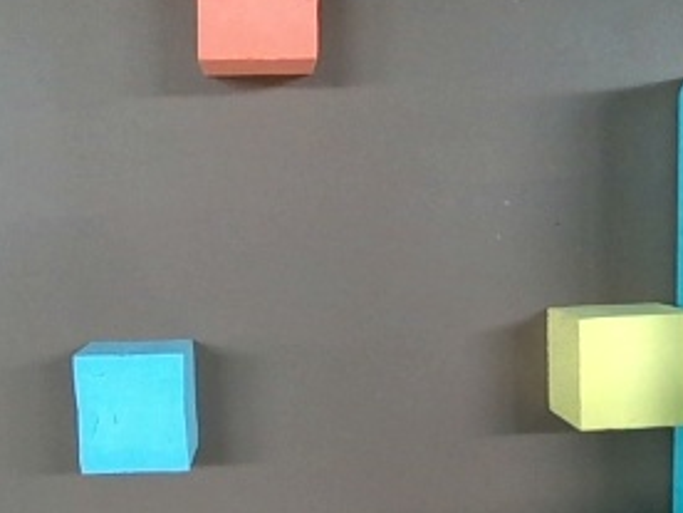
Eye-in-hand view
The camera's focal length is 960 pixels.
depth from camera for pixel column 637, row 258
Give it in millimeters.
559

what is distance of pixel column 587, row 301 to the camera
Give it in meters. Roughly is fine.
0.56

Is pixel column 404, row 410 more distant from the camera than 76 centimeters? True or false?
False

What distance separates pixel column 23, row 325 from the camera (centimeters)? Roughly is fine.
53

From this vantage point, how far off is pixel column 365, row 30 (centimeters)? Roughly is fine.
54

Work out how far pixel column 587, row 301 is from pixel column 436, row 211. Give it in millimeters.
101

